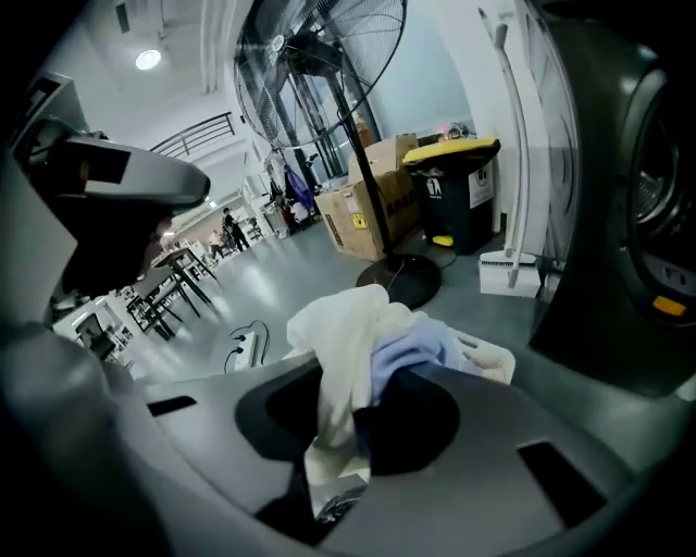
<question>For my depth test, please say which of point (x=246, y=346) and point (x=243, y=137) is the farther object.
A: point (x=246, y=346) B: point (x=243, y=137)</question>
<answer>B</answer>
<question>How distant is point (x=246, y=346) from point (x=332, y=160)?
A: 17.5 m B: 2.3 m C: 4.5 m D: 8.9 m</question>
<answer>B</answer>
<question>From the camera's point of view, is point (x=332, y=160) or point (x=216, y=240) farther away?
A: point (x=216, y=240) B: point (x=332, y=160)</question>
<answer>A</answer>
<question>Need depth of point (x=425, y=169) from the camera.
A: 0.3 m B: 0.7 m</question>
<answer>B</answer>
